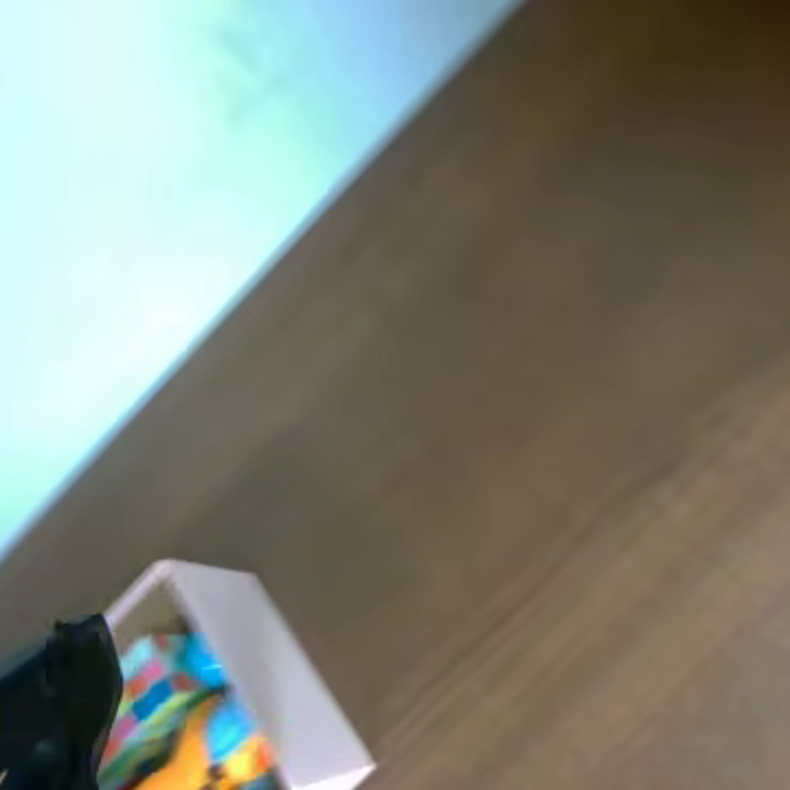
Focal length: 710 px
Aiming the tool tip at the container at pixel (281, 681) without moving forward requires 12.7 cm left and 31.7 cm down.
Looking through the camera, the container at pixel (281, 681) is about 49.4 cm away.
